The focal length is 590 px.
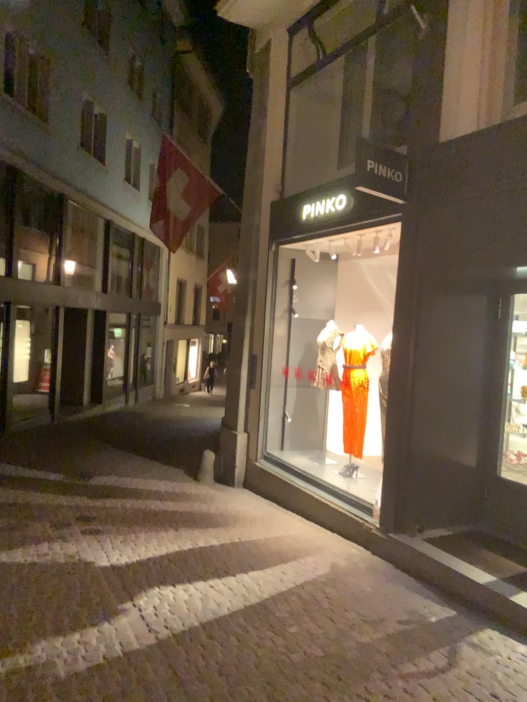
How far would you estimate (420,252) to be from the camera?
4.97 meters

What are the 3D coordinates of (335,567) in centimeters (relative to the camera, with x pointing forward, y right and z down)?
(477, 59, 183)

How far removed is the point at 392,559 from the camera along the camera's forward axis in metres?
4.94

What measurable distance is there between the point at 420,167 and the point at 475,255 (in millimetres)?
1013

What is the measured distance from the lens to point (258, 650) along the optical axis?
345 cm

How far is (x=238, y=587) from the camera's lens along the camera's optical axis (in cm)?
436

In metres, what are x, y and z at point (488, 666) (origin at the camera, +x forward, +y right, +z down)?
(3.30, 1.27, 1.82)

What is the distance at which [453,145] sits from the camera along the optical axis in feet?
15.3

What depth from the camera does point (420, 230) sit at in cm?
496

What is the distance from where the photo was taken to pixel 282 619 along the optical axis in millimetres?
3852

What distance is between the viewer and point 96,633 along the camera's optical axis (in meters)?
3.61

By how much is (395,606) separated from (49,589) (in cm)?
247

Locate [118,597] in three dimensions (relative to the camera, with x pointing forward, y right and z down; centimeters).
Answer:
(413, -102, 180)

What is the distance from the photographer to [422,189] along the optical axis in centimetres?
494
